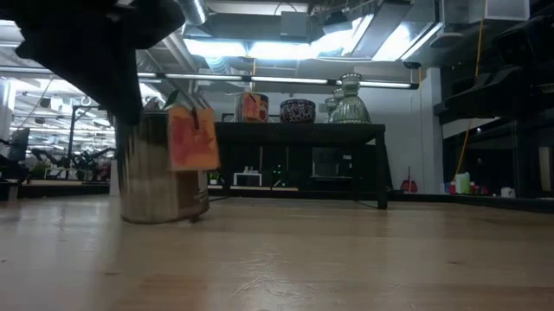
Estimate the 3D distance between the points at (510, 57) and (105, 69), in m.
0.46
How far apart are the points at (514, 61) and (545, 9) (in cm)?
8.3
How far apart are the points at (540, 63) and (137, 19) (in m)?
0.43
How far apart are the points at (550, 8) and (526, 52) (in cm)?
8.2
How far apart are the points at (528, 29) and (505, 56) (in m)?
0.05
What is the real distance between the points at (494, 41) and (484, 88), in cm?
8.4
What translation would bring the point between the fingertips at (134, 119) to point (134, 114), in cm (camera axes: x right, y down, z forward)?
0.3, -0.3, -0.6
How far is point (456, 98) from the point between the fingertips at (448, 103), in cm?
1.0
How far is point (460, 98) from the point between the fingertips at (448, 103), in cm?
1.3
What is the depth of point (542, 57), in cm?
33.2
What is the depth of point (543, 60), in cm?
32.6
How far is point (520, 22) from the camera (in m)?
0.35
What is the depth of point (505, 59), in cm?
37.1
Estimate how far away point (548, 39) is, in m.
0.32
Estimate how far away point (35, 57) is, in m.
0.19
